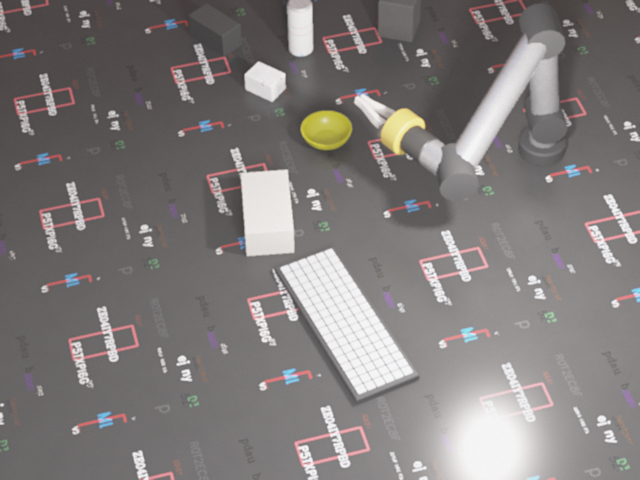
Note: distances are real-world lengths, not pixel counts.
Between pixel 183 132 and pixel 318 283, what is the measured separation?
0.527 meters

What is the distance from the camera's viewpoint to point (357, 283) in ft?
10.129

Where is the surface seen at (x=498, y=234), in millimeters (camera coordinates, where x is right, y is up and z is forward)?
(356, 11, 3187)

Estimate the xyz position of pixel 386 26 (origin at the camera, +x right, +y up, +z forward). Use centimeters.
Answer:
(14.8, 47.6, 356.5)

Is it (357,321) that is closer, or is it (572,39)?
(357,321)

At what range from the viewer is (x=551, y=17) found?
3.078 m

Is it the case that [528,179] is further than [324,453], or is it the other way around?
[528,179]

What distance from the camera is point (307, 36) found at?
3.513m

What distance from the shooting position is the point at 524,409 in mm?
2898

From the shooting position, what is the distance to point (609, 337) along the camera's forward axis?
300.7 cm

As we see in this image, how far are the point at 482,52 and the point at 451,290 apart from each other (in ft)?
2.301

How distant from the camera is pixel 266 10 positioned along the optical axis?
3.663 meters

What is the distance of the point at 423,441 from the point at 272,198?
611mm

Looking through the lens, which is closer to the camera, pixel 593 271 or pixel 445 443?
pixel 445 443

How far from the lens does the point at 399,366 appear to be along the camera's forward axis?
2.947 m

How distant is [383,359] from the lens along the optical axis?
295.8cm

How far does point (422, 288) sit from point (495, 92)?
1.319ft
